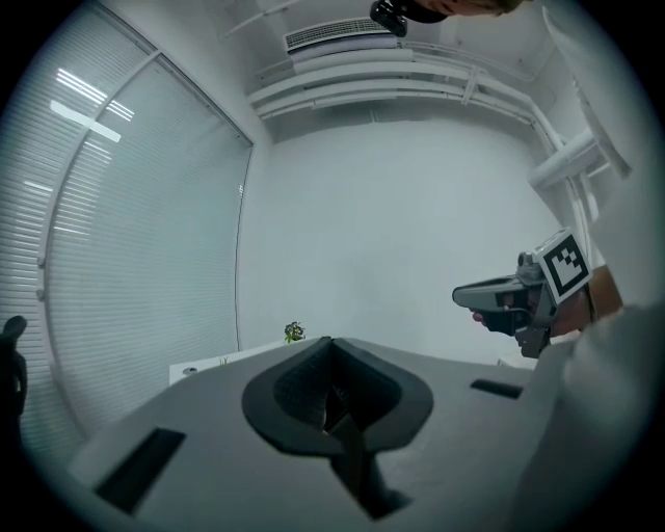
[request] Depth to the spot at pixel (325,141), please.
[reply] 4.4 ft
[request] What distance is the spot at pixel (263,330) from the camera at?
[reply] 4.2 ft
[request] Checking: how far is the spot at pixel (267,250) from my camera right now?
[reply] 4.4 ft
[request] Quick one: depth of the spot at pixel (425,205)?
[reply] 3.6 ft
